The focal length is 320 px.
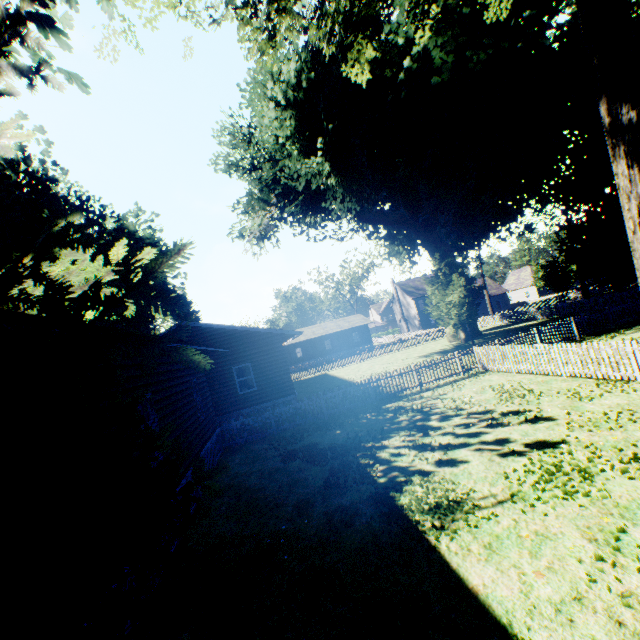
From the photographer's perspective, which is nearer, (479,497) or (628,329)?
(479,497)

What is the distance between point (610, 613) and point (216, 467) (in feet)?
15.3

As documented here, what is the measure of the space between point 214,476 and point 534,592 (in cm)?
420

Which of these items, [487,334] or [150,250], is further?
[487,334]

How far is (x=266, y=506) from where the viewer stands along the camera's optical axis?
8.13m

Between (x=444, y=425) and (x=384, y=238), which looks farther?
(x=384, y=238)

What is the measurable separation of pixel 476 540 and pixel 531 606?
1279mm

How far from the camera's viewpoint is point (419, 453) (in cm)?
886

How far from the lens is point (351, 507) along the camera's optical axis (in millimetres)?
7023

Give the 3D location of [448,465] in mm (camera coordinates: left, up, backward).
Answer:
(-3112, -3524, -7750)

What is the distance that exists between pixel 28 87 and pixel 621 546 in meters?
9.62

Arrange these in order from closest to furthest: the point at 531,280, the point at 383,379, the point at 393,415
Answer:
1. the point at 393,415
2. the point at 383,379
3. the point at 531,280

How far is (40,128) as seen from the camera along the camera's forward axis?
76.4 ft

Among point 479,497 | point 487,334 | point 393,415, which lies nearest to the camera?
point 479,497

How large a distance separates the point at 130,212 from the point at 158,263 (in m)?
25.1

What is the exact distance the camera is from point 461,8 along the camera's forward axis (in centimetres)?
1548

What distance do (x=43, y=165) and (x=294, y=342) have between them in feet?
116

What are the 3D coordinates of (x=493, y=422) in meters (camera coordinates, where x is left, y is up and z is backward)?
(-5.22, -3.09, -9.63)

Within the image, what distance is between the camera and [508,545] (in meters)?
4.82

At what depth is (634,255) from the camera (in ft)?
16.9

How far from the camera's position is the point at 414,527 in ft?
18.9

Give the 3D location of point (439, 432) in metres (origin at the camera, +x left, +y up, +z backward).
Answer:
(-3.73, -3.51, -9.98)

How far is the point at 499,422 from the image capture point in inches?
374
